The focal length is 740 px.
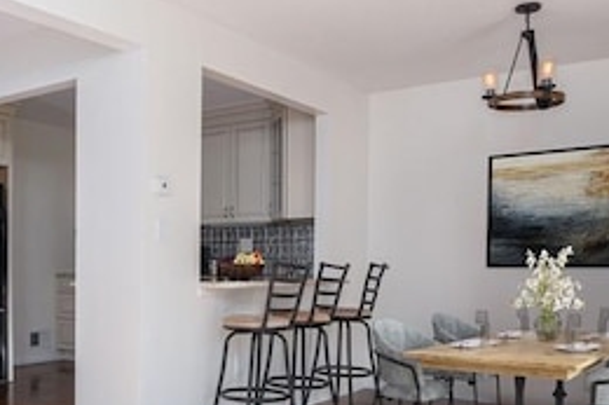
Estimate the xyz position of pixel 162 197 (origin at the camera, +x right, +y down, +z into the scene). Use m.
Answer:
(-0.87, -0.03, 4.51)

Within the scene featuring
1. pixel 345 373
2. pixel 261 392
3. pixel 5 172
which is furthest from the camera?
pixel 5 172

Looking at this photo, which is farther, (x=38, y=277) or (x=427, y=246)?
(x=38, y=277)

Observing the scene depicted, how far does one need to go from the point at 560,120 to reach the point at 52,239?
537 cm

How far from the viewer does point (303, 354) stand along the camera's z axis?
5393 millimetres

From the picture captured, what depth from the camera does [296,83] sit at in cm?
592

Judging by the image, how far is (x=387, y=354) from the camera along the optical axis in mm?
4270

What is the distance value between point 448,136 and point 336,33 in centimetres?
185

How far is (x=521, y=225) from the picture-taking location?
6.44m

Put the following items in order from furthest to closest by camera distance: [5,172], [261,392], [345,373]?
[5,172] > [345,373] > [261,392]

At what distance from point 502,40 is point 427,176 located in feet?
5.03

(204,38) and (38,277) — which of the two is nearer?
(204,38)

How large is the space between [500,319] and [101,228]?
357 cm

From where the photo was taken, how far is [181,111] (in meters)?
4.72

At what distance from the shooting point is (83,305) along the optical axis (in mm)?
4507

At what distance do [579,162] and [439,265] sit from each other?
1.33 m

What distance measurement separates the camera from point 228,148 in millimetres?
7655

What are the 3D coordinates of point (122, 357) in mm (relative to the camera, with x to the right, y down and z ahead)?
(-1094, 931, 4310)

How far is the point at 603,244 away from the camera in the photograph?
617 centimetres

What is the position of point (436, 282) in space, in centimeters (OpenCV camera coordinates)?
(110, 72, 675)

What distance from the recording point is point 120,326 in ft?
14.2

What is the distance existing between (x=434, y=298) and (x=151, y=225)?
10.5 feet

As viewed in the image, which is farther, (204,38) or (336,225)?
(336,225)
